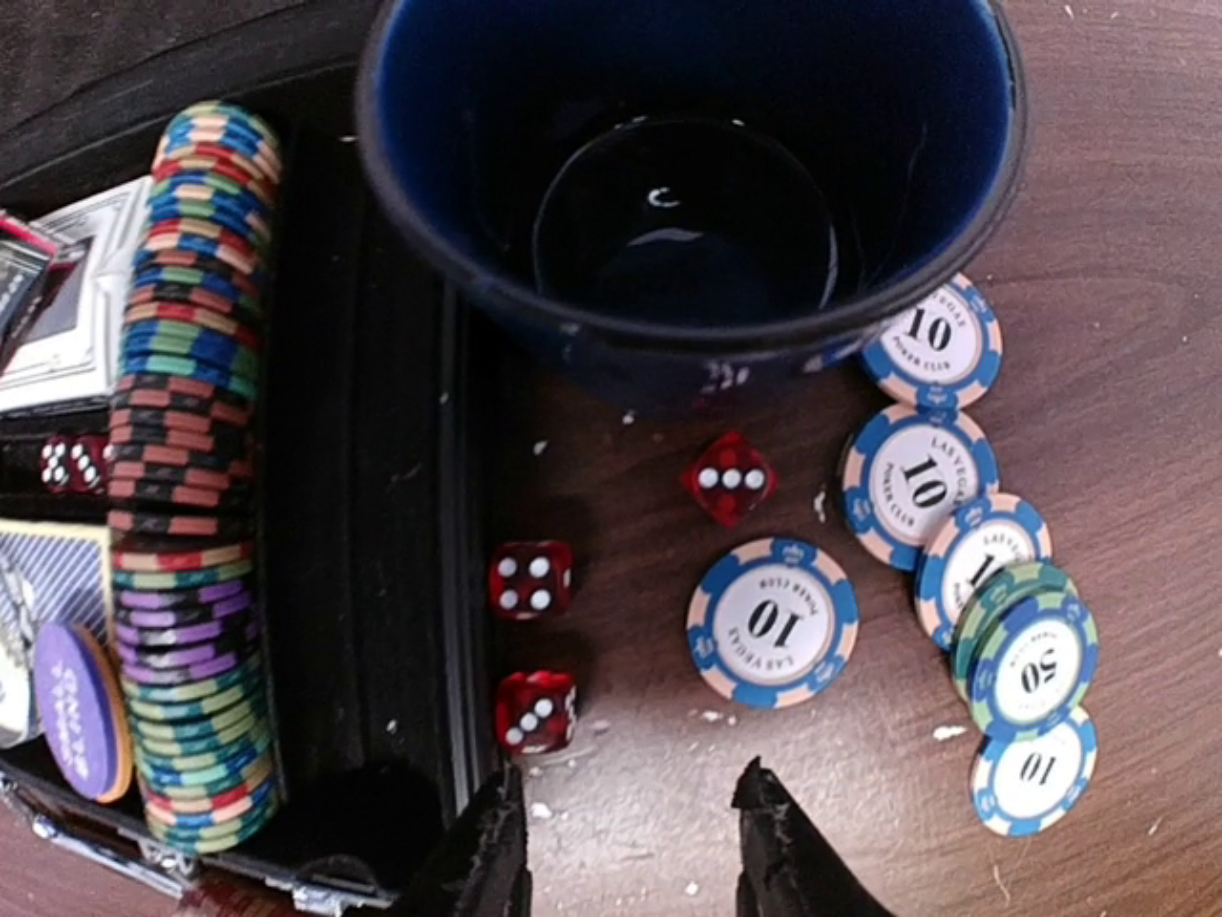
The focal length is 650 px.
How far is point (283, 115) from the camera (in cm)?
13.2
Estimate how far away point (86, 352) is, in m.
0.13
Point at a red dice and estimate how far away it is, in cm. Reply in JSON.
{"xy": [537, 705], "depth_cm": 13.5}
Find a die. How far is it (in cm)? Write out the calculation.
Location: (531, 572)
Endpoints: (530, 543), (530, 618)
Apparent size = 618 - 543 = 75 px
True size ≈ 1.6 cm
Depth = focal length * true size / apparent size = 650 * 1.6 / 75 = 13.9 cm
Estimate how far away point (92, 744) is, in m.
0.11
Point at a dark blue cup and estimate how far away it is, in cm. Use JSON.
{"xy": [898, 100], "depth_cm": 9.8}
